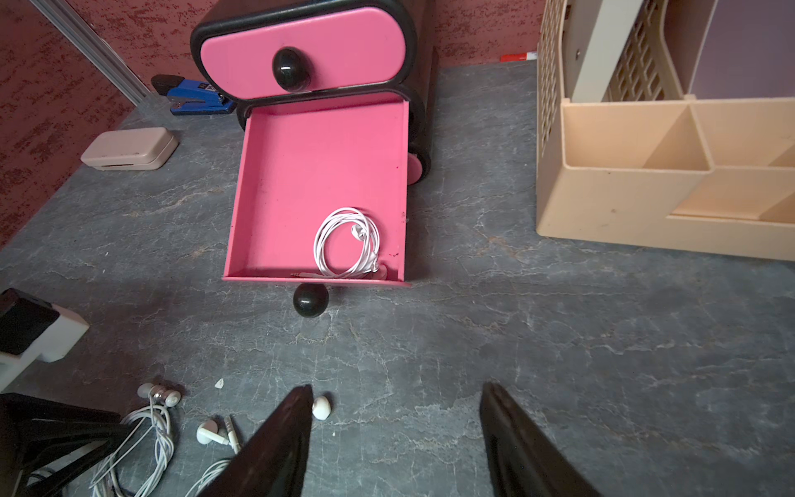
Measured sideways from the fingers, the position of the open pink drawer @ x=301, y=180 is 4 inches left.
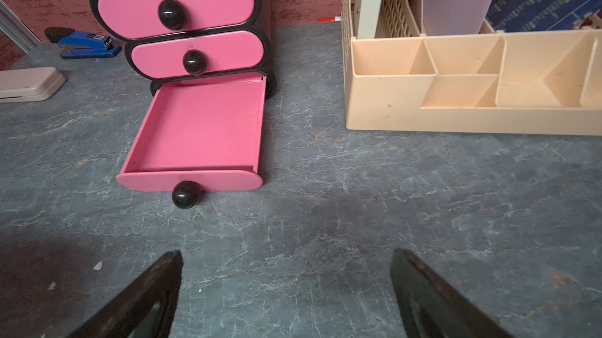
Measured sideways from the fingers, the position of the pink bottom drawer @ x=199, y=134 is 5 inches left.
